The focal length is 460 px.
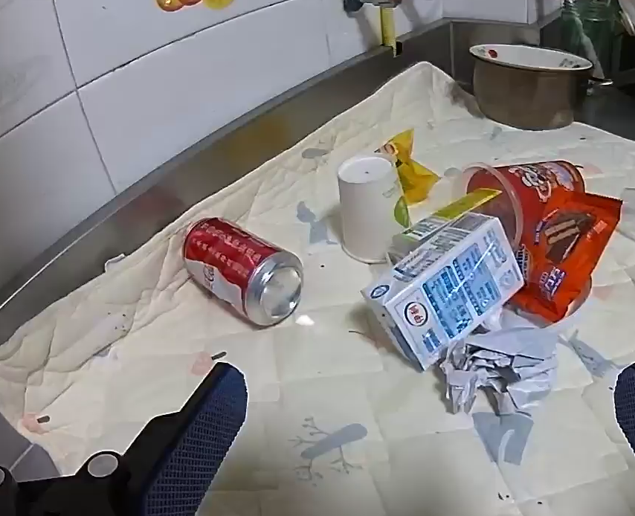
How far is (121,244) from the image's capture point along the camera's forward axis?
15.52 inches

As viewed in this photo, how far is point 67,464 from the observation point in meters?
0.311

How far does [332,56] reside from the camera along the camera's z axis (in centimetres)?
56.6

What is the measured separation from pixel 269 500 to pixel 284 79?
0.443 m

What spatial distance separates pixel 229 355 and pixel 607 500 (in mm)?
303

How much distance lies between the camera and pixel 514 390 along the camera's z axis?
10.56 inches

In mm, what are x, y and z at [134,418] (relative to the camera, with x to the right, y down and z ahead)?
(-156, 128, 339)

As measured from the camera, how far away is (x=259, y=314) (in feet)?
1.211

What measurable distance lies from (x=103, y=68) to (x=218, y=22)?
136 mm

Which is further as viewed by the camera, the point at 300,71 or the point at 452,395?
the point at 300,71

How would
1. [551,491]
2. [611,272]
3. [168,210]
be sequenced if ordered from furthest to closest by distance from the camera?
[168,210] > [611,272] > [551,491]

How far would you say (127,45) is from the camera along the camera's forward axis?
359 mm

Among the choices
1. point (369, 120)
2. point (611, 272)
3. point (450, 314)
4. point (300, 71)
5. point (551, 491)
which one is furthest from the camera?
point (369, 120)

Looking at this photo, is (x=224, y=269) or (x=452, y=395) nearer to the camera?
(x=452, y=395)

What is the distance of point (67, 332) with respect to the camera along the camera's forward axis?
34.5 centimetres

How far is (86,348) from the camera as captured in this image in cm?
36.2

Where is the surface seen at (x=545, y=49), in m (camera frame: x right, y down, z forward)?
(0.355, -0.343, 0.620)

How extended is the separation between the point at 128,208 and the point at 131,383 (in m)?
0.151

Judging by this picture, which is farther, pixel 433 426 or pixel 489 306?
pixel 489 306

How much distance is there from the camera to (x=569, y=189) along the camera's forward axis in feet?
1.233

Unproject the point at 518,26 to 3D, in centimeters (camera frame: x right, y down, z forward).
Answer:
(32.3, -39.6, 64.9)

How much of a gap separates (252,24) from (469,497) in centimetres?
48.2

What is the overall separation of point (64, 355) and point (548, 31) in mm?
809
